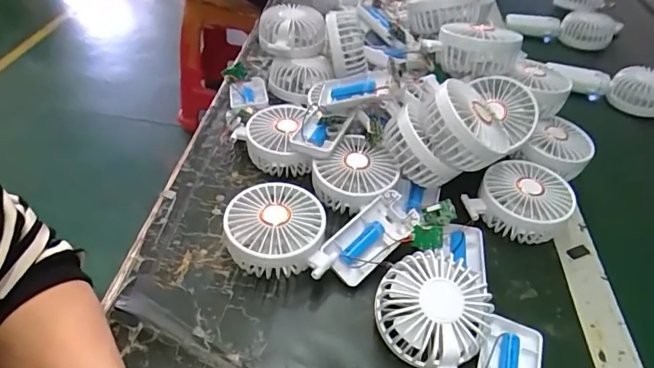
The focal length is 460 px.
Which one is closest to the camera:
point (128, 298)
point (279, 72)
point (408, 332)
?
point (408, 332)

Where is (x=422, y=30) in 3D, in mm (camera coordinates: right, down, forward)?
(129, -208, 619)

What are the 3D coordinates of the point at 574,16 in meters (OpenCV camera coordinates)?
(0.457, -0.309, 0.842)

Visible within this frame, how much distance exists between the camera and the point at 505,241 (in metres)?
0.45

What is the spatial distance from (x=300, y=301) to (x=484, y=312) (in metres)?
0.15

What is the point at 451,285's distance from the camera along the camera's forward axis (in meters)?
0.34

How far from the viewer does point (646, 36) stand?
1.03 m

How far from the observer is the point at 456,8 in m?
0.56

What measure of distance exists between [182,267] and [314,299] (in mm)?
119

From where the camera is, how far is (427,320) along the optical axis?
33.2 centimetres

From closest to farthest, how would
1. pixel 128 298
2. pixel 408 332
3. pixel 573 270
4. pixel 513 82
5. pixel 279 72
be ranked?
pixel 408 332 < pixel 128 298 < pixel 573 270 < pixel 513 82 < pixel 279 72

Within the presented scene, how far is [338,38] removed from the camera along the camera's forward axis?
0.56 m

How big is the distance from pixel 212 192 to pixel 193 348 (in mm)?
176

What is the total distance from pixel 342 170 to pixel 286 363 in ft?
0.63

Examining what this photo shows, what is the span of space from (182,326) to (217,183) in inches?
6.68

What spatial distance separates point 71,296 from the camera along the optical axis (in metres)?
0.30

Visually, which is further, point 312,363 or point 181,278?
point 181,278

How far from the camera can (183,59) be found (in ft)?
5.34

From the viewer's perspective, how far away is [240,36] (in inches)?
70.28

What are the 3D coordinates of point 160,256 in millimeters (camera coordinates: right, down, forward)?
(-150, 65, 412)

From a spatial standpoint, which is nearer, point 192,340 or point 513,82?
point 192,340

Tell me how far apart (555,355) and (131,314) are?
341 millimetres
